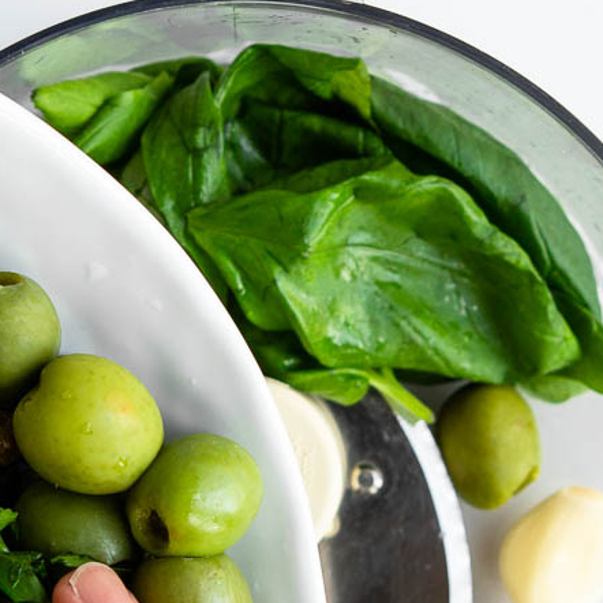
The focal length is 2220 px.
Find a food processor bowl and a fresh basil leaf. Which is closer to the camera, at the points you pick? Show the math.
Food processor bowl: at (583, 448), depth ≈ 48.6 cm
Fresh basil leaf: at (389, 277), depth ≈ 44.1 cm
Depths: 44.1 < 48.6
Answer: fresh basil leaf
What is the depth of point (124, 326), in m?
0.40
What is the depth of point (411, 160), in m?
0.45
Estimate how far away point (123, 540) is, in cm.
39.3
